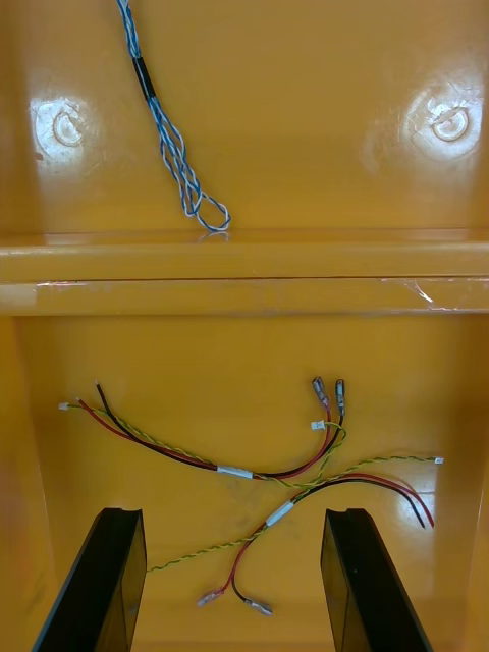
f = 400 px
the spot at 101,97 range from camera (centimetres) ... 21
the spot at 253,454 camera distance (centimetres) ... 26
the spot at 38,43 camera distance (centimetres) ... 21
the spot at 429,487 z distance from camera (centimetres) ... 27
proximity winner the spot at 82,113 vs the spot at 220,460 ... spot at 82,113
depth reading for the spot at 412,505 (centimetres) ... 27
